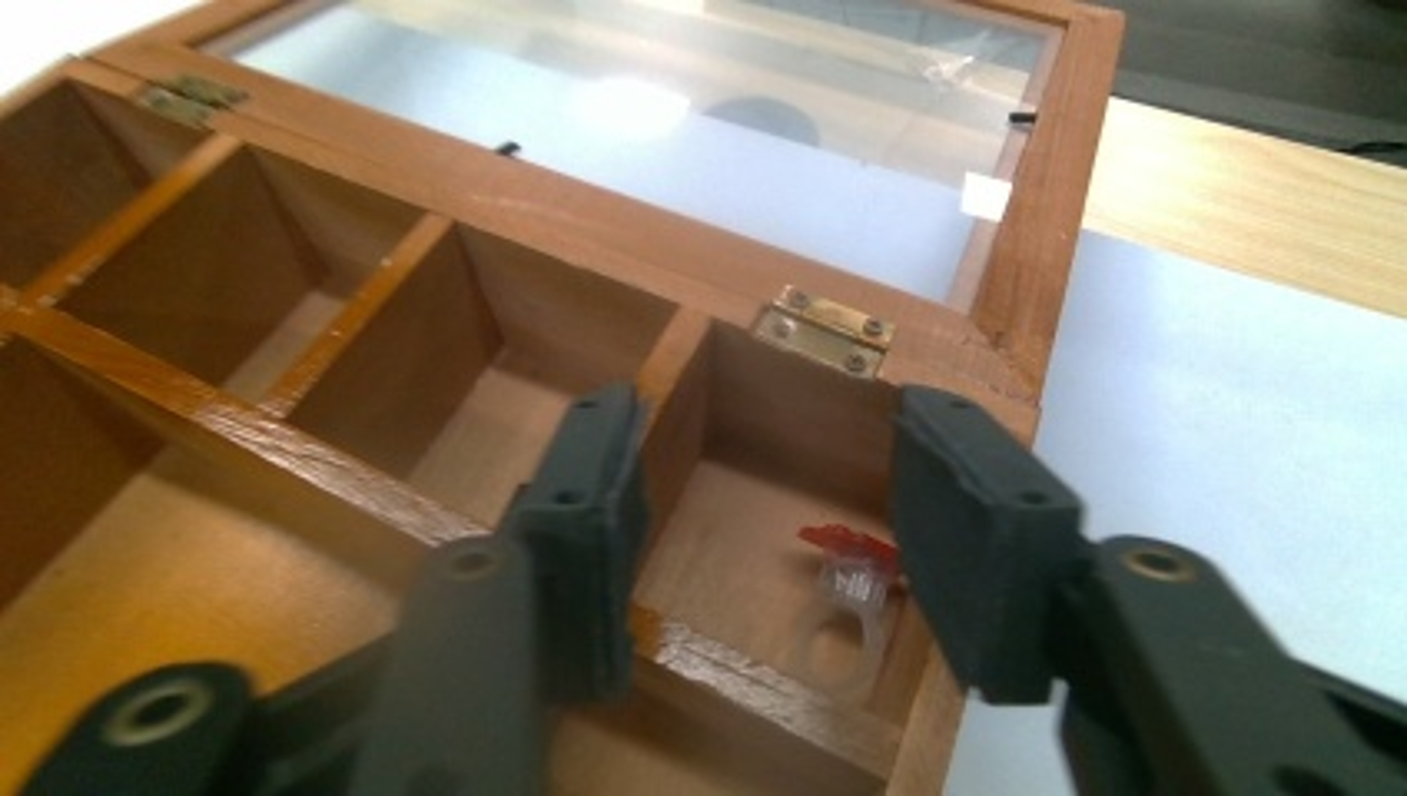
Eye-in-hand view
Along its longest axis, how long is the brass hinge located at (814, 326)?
around 2.5 cm

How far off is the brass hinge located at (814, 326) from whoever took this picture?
around 14.5 cm

